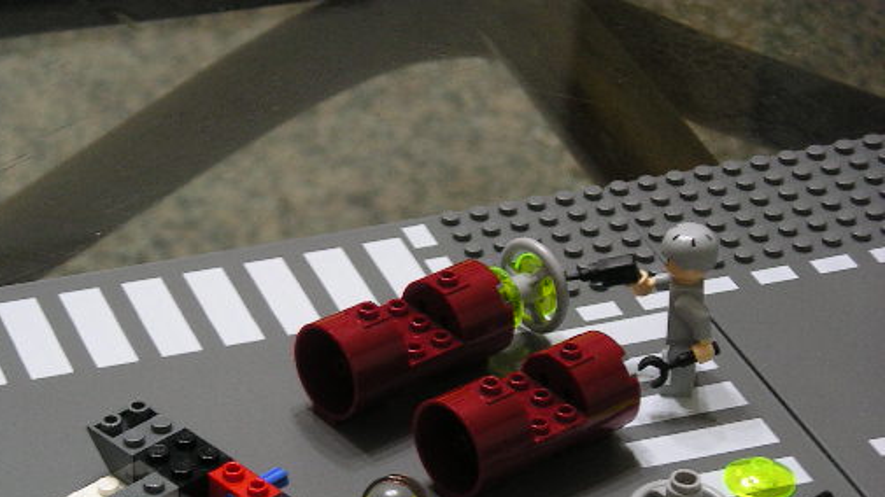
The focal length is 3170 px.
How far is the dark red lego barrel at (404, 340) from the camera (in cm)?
73.8
